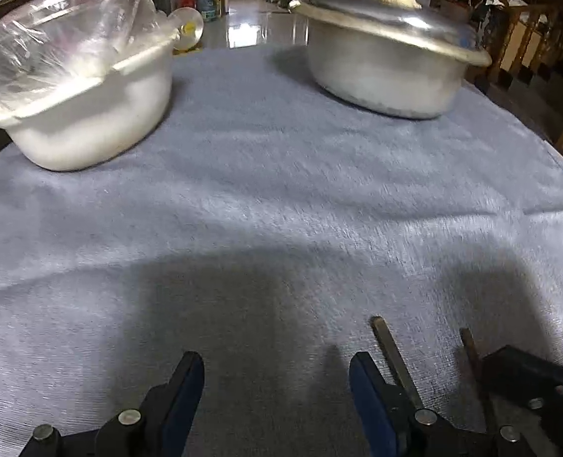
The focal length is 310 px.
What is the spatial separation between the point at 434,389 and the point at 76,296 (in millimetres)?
201

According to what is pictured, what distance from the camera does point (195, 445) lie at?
10.3 cm

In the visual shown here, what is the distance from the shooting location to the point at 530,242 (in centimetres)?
19.0

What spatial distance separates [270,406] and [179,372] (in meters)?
0.051

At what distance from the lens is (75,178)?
20.8cm

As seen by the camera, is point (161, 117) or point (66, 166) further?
point (161, 117)

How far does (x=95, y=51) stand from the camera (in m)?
0.151

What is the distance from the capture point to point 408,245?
0.581ft

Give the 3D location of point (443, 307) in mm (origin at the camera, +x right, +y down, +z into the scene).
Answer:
(92, 41, 151)

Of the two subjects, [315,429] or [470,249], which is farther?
[470,249]

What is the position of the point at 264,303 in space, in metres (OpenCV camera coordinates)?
(-0.009, 0.037, 0.149)

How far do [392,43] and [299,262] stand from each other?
206 millimetres

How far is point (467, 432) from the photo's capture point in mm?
58

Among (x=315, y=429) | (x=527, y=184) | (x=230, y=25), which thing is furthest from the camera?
(x=230, y=25)

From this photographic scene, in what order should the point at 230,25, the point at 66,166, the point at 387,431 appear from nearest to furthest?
the point at 387,431 < the point at 66,166 < the point at 230,25

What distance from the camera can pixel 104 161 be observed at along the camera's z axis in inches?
8.66

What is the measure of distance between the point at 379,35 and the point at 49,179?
0.303m

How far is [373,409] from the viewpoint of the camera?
0.248 feet

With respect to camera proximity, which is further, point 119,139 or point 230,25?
point 230,25

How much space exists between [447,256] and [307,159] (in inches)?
4.67

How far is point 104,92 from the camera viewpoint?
0.563 ft

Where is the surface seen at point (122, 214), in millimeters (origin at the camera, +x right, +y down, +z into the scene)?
(-104, -12, 183)

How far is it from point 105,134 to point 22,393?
18.8 centimetres
